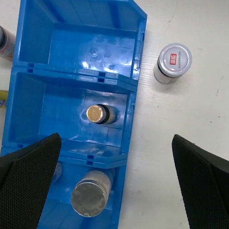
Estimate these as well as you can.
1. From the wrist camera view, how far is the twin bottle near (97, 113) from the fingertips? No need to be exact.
15 cm from the fingertips.
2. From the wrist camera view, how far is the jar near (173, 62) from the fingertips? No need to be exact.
25 cm from the fingertips.
